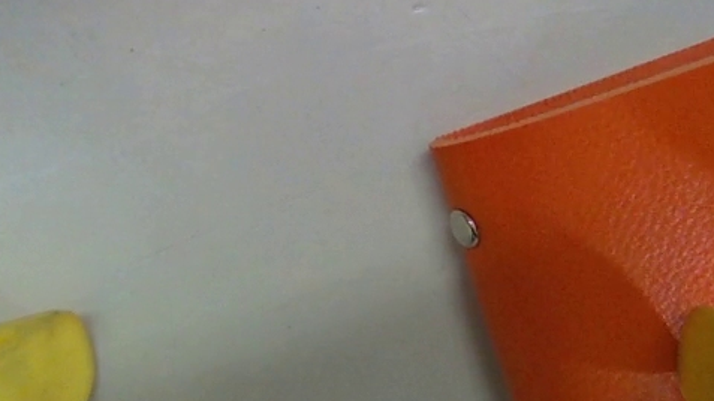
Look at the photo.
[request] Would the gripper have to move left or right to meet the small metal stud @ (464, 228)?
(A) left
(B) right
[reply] B
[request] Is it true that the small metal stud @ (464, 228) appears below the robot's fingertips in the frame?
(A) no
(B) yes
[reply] A
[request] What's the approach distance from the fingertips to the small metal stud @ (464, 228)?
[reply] 0.7 cm.
